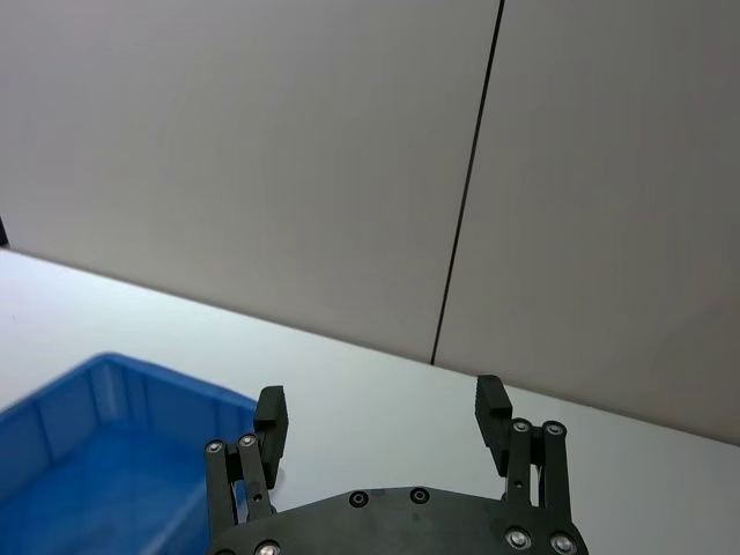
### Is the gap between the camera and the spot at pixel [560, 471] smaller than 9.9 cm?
no

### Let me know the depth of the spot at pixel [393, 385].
around 51.8 cm

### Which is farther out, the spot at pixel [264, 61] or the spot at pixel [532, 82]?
the spot at pixel [264, 61]

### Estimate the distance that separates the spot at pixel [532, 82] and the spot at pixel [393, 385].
around 34.3 cm

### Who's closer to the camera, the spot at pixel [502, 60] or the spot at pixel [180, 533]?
the spot at pixel [180, 533]

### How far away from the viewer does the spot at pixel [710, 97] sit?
around 38.2 cm

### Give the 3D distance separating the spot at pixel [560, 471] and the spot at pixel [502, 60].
around 40.2 cm

